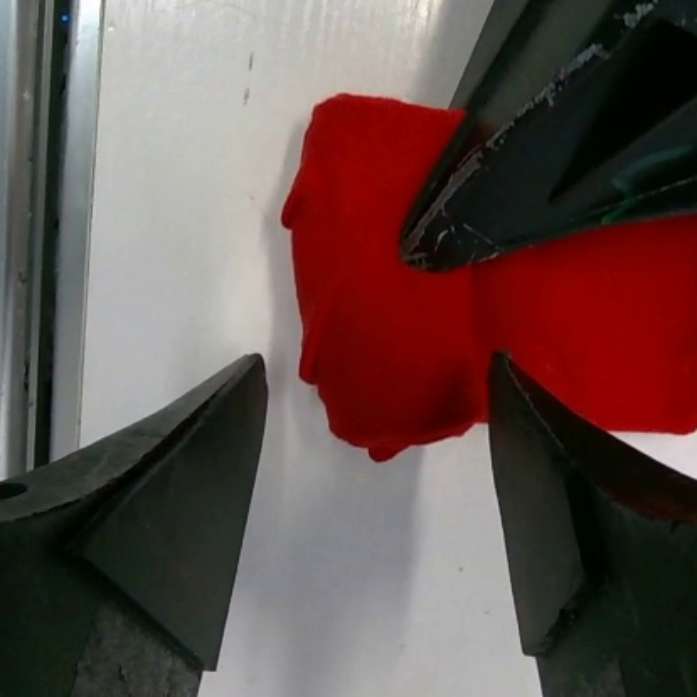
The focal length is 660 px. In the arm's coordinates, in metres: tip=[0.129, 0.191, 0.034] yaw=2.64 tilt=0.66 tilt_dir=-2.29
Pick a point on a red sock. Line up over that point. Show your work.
Red sock: pixel (384, 327)
Going straight down, the gripper lands at: (369, 359)
Gap right in the image ≈ 0.004 m
Gap up in the image ≈ 0.008 m
Image right, in the arm's axes = (cos(yaw), sin(yaw)) = (cos(2.64), sin(2.64)) = (-0.877, 0.481)
Image up, in the arm's axes = (-sin(yaw), cos(yaw)) = (-0.481, -0.877)
Move = gap right · image right + gap up · image up = 0.004 · (-0.877, 0.481) + 0.008 · (-0.481, -0.877) = (-0.007, -0.005) m
Goal = tip + move = (0.129, 0.191) + (-0.007, -0.005) = (0.122, 0.186) m
Length of the move = √((-0.007)² + (-0.005)²) = 0.009 m
Lined up already (within 0.02 m)? 0.009 < 0.02, so yes
